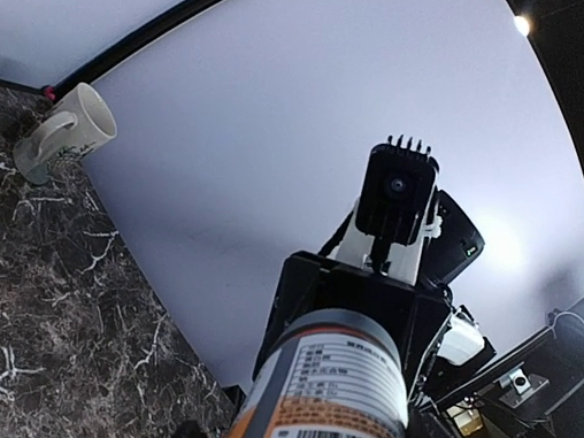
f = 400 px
Determine the additional camera distance of the mug located at (61, 135) over point (366, 243). I need it in cm. No need to be exact. Just the number.
22
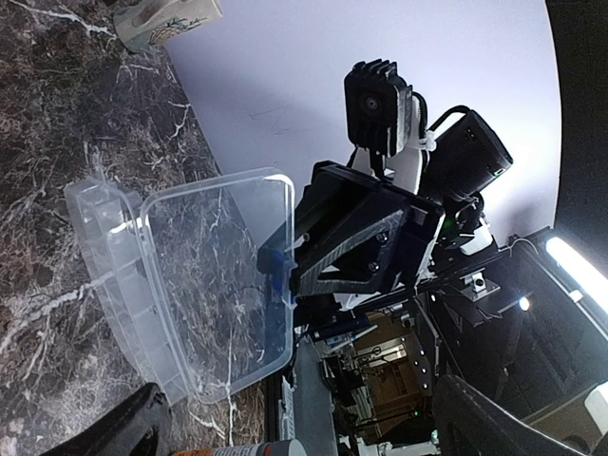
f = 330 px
Determine the additional camera distance of point (545, 314) over point (83, 382). I need it in cm. No need to be exact. Just the number.
274
